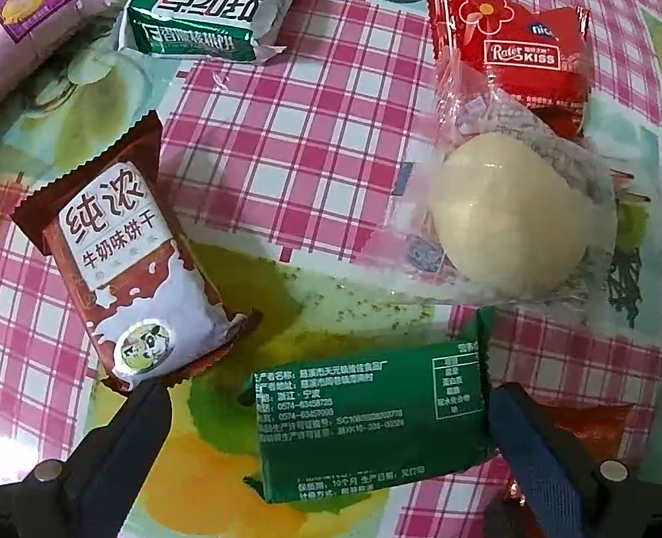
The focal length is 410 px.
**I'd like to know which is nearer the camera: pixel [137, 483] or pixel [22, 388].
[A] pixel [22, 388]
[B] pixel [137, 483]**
[B] pixel [137, 483]

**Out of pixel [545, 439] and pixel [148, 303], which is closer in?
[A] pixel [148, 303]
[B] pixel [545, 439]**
[B] pixel [545, 439]

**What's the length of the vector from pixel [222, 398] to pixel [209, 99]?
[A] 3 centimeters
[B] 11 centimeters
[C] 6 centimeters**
[B] 11 centimeters

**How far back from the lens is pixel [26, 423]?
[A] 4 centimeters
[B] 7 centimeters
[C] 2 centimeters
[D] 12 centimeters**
[D] 12 centimeters

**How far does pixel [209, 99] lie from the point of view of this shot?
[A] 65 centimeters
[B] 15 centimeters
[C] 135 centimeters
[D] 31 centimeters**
[B] 15 centimeters

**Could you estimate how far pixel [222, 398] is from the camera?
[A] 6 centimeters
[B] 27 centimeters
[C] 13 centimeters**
[C] 13 centimeters

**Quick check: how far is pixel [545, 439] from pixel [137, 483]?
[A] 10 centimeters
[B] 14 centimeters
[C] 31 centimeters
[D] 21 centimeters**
[A] 10 centimeters

